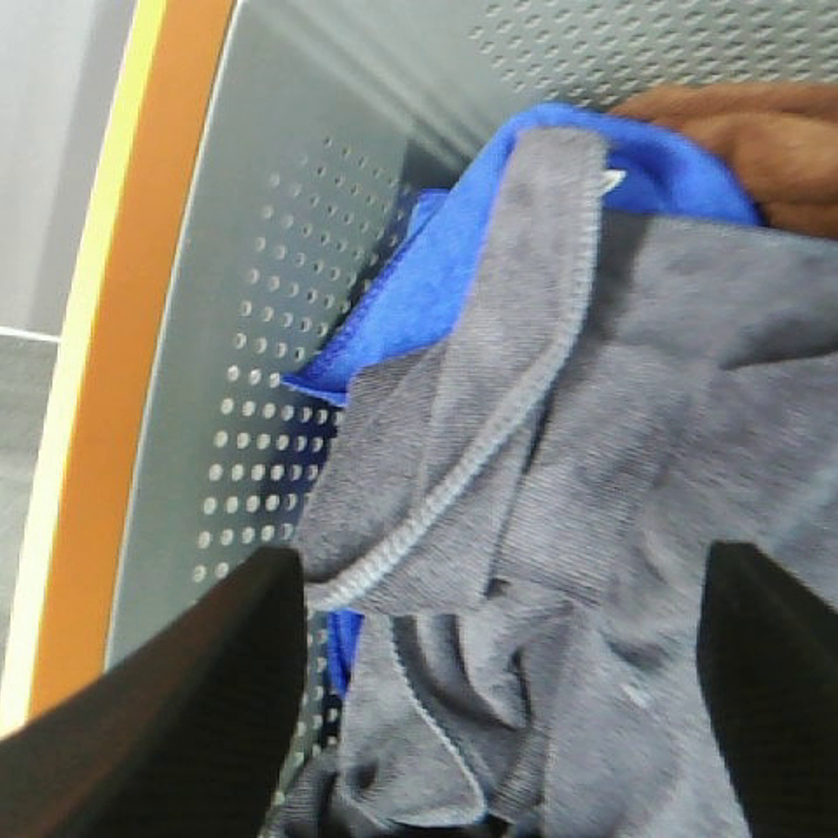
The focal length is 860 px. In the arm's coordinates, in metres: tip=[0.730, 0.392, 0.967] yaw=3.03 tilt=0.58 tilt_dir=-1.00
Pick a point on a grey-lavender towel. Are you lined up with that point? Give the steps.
Grey-lavender towel: pixel (643, 489)
Spot straight below the gripper: (646, 539)
Offset right in the picture ≈ -0.004 m
Offset up in the picture ≈ 0.012 m
Picture right, in the arm's axes = (cos(yaw), sin(yaw)) = (cos(3.03), sin(3.03)) = (-0.994, 0.111)
Picture up, in the arm's axes = (-sin(yaw), cos(yaw)) = (-0.111, -0.994)
Move = offset right × picture right + offset up × picture up = -0.004 × (-0.994, 0.111) + 0.012 × (-0.111, -0.994) = (0.003, -0.012) m
Target = tip + move = (0.730, 0.392) + (0.003, -0.012) = (0.733, 0.380) m
Length of the move = √(0.003² + (-0.012)²) = 0.012 m
Lined up (within 0.02 m)? 0.012 < 0.02, so yes
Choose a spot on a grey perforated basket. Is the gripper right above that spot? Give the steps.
Grey perforated basket: pixel (278, 348)
Spot straight below the gripper: (646, 539)
Offset right in the picture ≈ -0.124 m
Offset up in the picture ≈ 0.054 m
Picture right, in the arm's axes = (cos(yaw), sin(yaw)) = (cos(3.03), sin(3.03)) = (-0.994, 0.111)
Picture up, in the arm's axes = (-sin(yaw), cos(yaw)) = (-0.111, -0.994)
Move = offset right × picture right + offset up × picture up = -0.124 × (-0.994, 0.111) + 0.054 × (-0.111, -0.994) = (0.117, -0.067) m
Target = tip + move = (0.730, 0.392) + (0.117, -0.067) = (0.847, 0.325) m
Length of the move = √(0.117² + (-0.067)²) = 0.135 m
Lined up (within 0.02 m)? 0.135 ≥ 0.02, so no
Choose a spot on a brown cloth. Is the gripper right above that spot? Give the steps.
Brown cloth: pixel (819, 151)
Spot straight below the gripper: (646, 539)
Offset right in the picture ≈ 0.039 m
Offset up in the picture ≈ 0.124 m
Picture right, in the arm's axes = (cos(yaw), sin(yaw)) = (cos(3.03), sin(3.03)) = (-0.994, 0.111)
Picture up, in the arm's axes = (-sin(yaw), cos(yaw)) = (-0.111, -0.994)
Move = offset right × picture right + offset up × picture up = 0.039 × (-0.994, 0.111) + 0.124 × (-0.111, -0.994) = (-0.053, -0.119) m
Target = tip + move = (0.730, 0.392) + (-0.053, -0.119) = (0.677, 0.273) m
Length of the move = √((-0.053)² + (-0.119)²) = 0.130 m
Lined up (within 0.02 m)? 0.130 ≥ 0.02, so no
